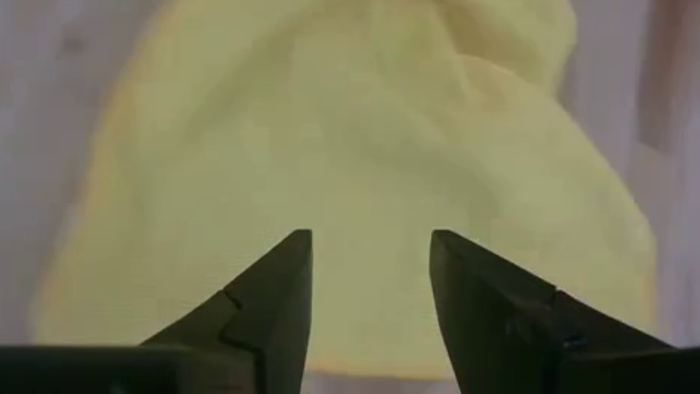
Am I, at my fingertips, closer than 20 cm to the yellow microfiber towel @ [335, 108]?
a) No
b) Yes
b)
